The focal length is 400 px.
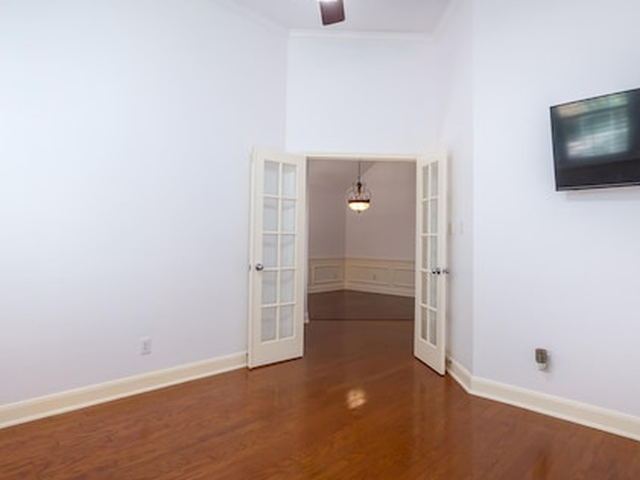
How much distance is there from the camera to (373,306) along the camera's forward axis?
23.1 ft

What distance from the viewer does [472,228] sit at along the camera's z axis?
3202 mm

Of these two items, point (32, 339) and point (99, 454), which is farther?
point (32, 339)

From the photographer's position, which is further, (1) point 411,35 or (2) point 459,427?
(1) point 411,35

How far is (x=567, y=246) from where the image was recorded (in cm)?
268

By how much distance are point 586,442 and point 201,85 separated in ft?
12.5

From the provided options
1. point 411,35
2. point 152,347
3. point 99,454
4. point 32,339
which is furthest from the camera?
point 411,35

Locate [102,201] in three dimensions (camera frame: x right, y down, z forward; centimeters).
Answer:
(-158, -28, 294)

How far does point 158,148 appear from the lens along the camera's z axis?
323 centimetres

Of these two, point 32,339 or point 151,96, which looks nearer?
point 32,339

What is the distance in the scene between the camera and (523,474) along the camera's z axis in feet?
6.64

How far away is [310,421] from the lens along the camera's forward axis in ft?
8.60

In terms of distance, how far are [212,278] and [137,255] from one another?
0.67 m

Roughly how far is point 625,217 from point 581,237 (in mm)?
266

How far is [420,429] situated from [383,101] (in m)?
3.01

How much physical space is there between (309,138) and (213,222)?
4.27 feet

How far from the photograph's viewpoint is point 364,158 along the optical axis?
4.03 m

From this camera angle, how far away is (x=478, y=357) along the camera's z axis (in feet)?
10.2

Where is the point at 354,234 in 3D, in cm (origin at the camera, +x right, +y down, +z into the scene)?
(81, -12, 917)

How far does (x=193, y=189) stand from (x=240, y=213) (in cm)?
50

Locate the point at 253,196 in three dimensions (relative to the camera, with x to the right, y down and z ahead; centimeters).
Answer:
(-62, -40, 373)

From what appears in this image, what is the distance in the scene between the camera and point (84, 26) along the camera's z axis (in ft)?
9.33

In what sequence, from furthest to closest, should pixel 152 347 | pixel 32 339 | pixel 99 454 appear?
1. pixel 152 347
2. pixel 32 339
3. pixel 99 454
